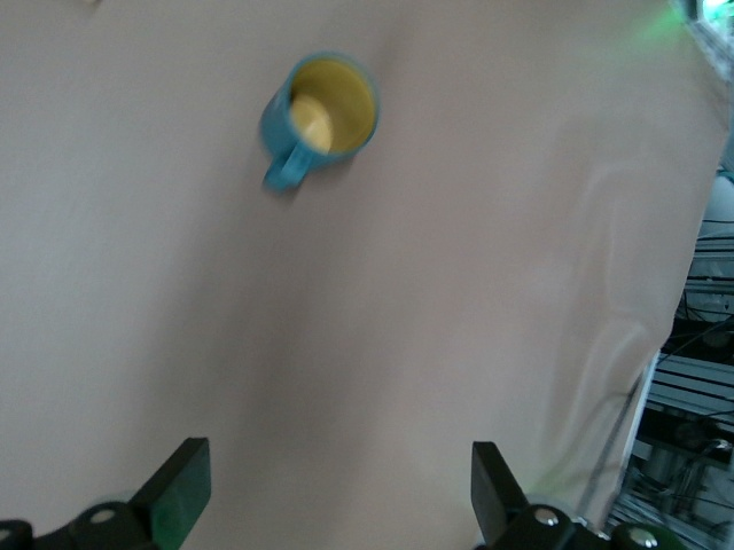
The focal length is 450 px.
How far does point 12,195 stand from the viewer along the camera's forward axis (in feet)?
1.112

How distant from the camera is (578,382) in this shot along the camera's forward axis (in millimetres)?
646

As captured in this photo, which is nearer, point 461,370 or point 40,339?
point 40,339

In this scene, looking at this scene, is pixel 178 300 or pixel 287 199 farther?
pixel 287 199

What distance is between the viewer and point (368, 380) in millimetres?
488

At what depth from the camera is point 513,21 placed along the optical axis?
0.562 m

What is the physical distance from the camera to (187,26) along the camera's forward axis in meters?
0.390

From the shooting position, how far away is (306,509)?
46.0 cm

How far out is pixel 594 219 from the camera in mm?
650

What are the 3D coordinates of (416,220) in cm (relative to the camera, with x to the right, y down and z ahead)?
(5.3, -6.8, 50.8)

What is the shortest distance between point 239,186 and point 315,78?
12.0 centimetres

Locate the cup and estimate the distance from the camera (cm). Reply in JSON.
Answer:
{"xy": [322, 112], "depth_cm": 43.5}

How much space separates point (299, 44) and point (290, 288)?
24.3 cm

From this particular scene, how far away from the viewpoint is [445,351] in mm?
534

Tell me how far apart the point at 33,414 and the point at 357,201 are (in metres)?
0.340

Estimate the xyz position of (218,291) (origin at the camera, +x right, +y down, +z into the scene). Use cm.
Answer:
(-14.1, 1.1, 41.2)

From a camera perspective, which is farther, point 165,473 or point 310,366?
point 310,366

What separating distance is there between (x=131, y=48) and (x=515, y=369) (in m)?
0.548
